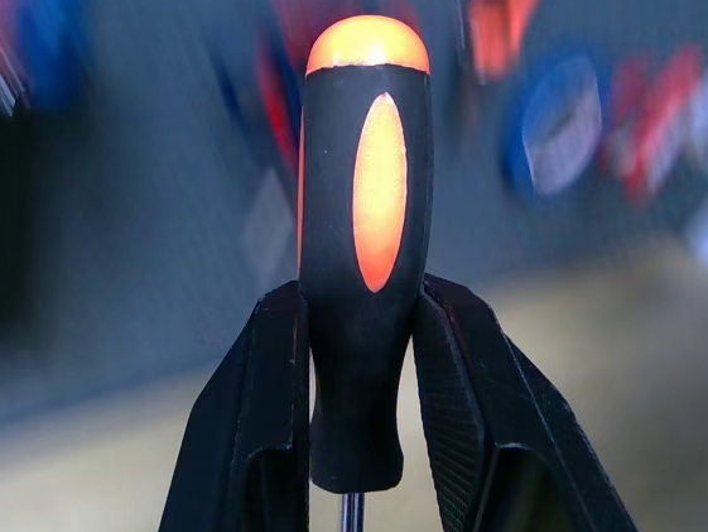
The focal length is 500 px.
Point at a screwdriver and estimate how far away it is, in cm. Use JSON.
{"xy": [367, 139], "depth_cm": 8.6}
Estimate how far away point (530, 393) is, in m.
0.067
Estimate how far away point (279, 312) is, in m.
0.084
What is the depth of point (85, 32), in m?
0.230
